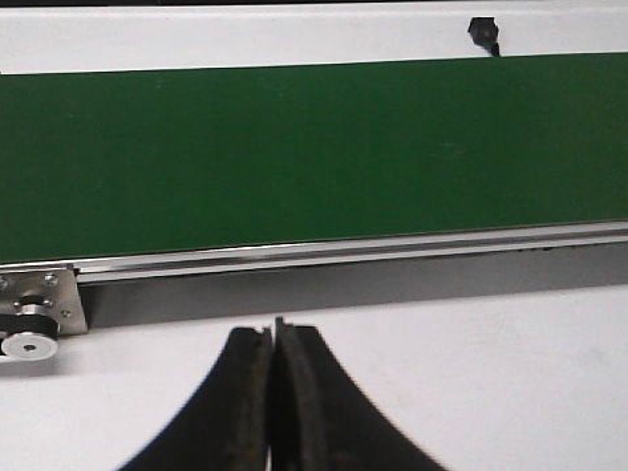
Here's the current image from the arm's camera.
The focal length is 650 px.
Prompt: What is the depth value of the surface at (481,287)?
A) 93.4 cm
B) 20.2 cm
C) 200.9 cm
D) 43.4 cm
Response: D

Prompt: What distance is the surface at (116,430) from the camera at?
A) 22.6 cm
B) 9.5 cm
C) 14.7 cm
D) 34.8 cm
Response: D

Prompt: what depth is the surface at (312,307) at
A) 41.1 cm
B) 93.7 cm
C) 27.2 cm
D) 62.1 cm
Response: A

Prompt: Checking: how far is the surface at (201,331) from the surface at (116,430)?
A) 4.2 cm
B) 7.4 cm
Response: B

Prompt: Find the distance between the surface at (104,231) and the surface at (165,179).
A) 4.8 cm
B) 1.0 cm
C) 2.2 cm
Response: A

Prompt: Is the surface at (104,231) set back farther from the camera than the surface at (611,303)?
A) No
B) Yes
Response: A

Prompt: how far is the surface at (312,307) from the surface at (481,287) in real life
A) 11.2 cm
B) 24.1 cm
Response: A

